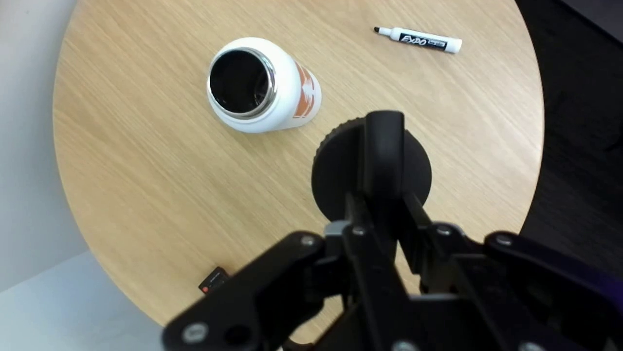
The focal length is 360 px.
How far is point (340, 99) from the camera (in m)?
0.525
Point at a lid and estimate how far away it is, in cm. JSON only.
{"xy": [341, 167], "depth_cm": 19.4}
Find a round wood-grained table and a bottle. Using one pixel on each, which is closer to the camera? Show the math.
Round wood-grained table: at (146, 170), depth ≈ 59.3 cm
Bottle: at (286, 92), depth ≈ 33.3 cm
Comparison: 33.3 < 59.3
Closer: bottle
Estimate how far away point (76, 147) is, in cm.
60.7
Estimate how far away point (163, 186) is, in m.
0.592
